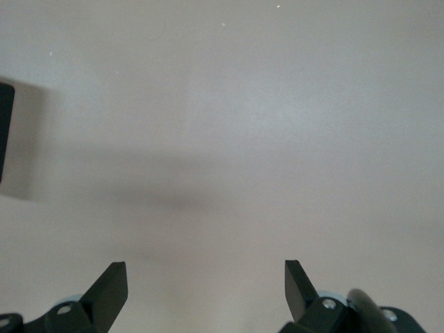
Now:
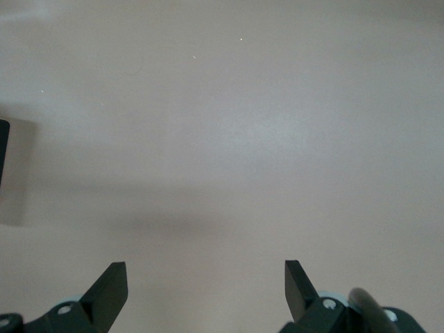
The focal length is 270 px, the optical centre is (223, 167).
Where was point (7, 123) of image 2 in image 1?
[12, 87]
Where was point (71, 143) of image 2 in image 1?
[82, 114]
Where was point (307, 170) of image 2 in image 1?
[338, 160]
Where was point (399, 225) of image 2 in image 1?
[431, 225]
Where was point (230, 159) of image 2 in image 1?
[255, 142]
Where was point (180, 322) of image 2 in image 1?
[190, 308]
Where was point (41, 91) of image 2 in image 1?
[50, 53]
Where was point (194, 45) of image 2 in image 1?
[224, 10]
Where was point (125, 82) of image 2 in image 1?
[143, 49]
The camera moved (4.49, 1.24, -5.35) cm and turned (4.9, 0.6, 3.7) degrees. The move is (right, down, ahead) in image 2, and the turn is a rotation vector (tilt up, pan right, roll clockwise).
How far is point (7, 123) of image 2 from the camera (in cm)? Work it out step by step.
Match in image 1: (12, 87)
Lens distortion: small
With the camera's turn undone = (12, 87) rotated by (-4.9, -0.6, -3.7) degrees = (8, 125)
Shift in y = 125 - 123 = 2 px, too small to triangulate
Estimated depth ~ 62.7 cm
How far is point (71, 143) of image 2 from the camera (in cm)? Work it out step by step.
Match in image 1: (82, 114)
Lens distortion: small
With the camera's turn undone = (82, 114) rotated by (-4.9, -0.6, -3.7) degrees = (78, 147)
Shift in x = 78 - 71 = 7 px, too small to triangulate
Estimated depth ~ 63.5 cm
